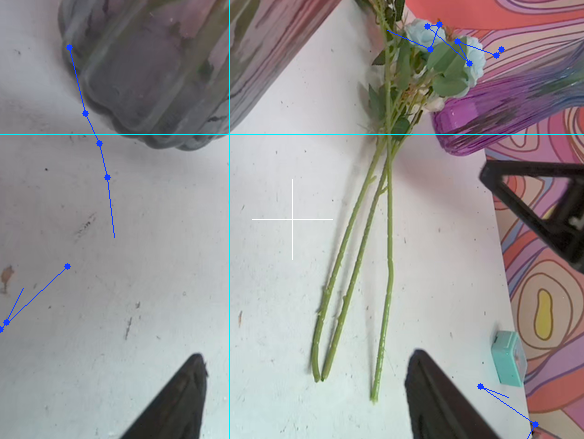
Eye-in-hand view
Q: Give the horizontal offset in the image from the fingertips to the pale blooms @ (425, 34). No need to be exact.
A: Right 6 inches
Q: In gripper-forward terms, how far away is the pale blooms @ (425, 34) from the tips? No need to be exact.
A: About 14 inches
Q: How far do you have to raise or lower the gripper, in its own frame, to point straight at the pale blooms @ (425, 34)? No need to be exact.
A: Up 3 inches
